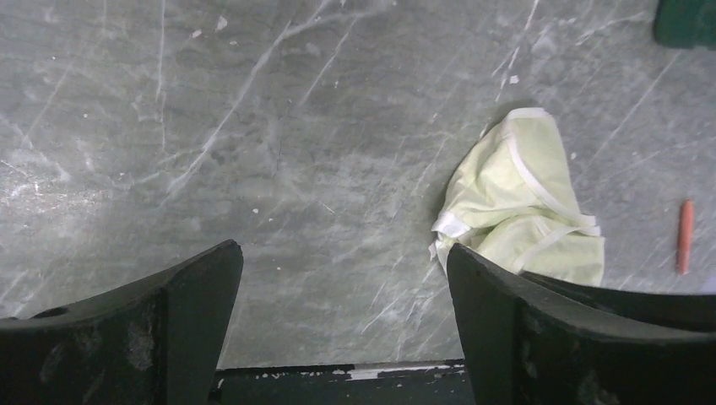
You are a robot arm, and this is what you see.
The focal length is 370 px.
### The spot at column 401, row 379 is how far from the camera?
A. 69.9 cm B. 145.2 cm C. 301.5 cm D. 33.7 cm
D.

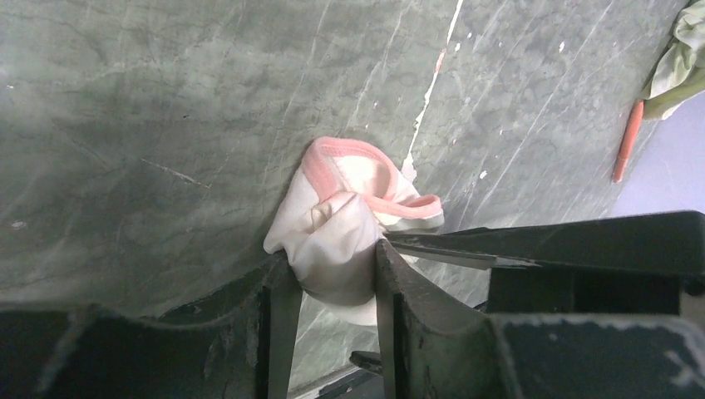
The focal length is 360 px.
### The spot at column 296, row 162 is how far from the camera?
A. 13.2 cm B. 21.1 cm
A.

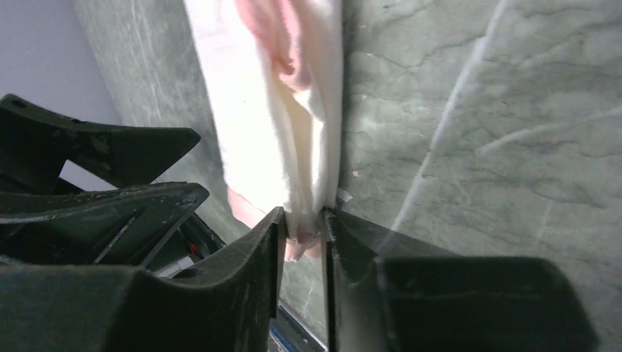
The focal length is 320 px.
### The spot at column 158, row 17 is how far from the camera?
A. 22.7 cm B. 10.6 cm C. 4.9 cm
A.

